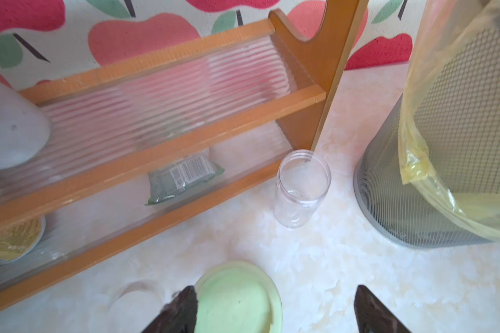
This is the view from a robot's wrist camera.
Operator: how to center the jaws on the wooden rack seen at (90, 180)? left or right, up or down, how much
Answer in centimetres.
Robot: 16.0 left, 0.8 up
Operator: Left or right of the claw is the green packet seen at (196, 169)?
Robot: left
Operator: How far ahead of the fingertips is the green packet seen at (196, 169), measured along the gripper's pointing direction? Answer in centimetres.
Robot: 22.2
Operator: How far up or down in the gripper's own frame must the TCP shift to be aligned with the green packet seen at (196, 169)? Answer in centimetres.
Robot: 4.0 down
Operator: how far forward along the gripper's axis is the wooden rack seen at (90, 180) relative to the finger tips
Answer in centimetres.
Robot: 9.4
